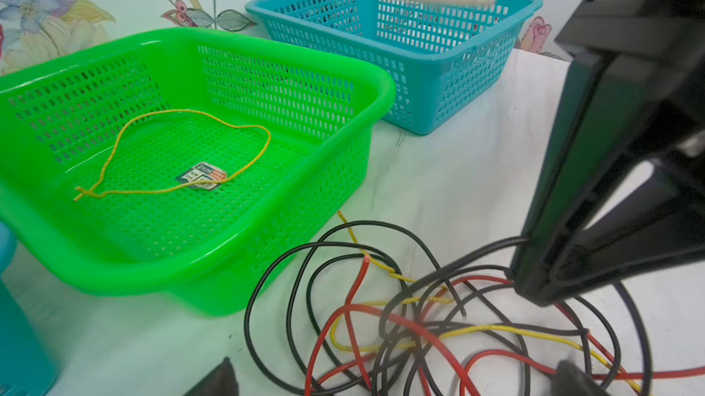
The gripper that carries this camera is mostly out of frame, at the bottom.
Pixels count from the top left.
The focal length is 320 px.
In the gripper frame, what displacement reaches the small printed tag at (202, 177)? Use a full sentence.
In the gripper's own frame, the offset from the fingertips to the small printed tag at (202, 177) is 0.206 metres left, 0.047 metres down and 0.254 metres forward.
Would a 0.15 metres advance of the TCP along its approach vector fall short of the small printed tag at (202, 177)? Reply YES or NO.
YES.
